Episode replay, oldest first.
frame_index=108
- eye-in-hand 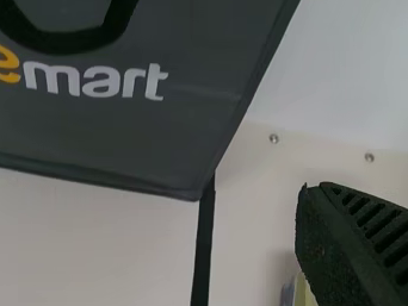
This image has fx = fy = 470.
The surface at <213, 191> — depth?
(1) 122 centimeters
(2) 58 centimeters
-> (2) 58 centimeters
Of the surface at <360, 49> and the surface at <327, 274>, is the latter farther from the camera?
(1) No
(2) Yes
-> (1) No
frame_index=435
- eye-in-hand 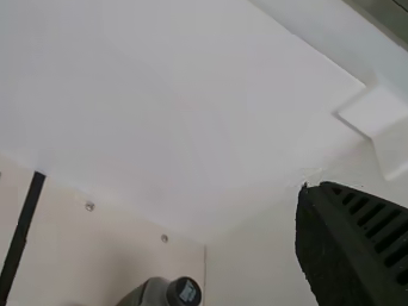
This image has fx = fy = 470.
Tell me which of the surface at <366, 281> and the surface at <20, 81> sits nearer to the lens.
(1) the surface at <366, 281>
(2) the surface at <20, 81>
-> (1) the surface at <366, 281>
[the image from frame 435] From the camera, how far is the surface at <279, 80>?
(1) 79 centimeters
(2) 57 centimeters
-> (2) 57 centimeters
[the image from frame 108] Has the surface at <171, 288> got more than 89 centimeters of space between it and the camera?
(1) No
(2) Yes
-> (1) No
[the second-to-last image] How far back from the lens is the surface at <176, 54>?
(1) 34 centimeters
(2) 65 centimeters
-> (1) 34 centimeters
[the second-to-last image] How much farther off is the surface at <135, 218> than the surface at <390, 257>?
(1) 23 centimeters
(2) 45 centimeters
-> (2) 45 centimeters
